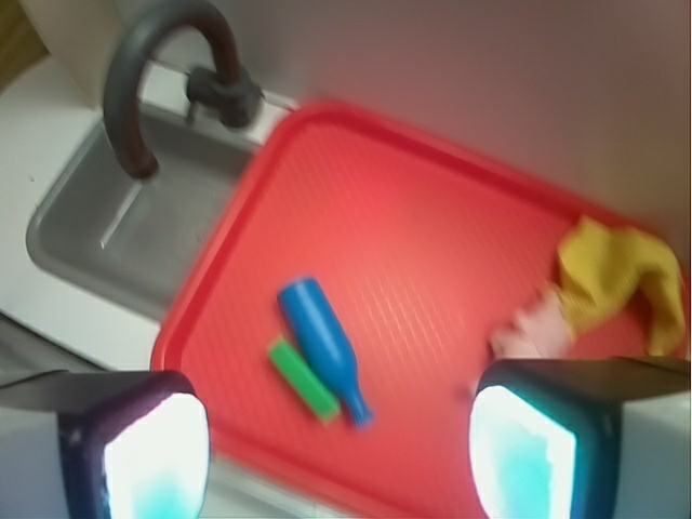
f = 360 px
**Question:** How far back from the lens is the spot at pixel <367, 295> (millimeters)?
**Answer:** 313 millimeters

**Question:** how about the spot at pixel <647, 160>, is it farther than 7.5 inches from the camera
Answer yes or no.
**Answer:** yes

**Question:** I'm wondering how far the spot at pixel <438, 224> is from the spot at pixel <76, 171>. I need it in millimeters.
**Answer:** 365 millimeters

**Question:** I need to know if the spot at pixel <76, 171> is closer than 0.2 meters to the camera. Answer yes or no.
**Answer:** no

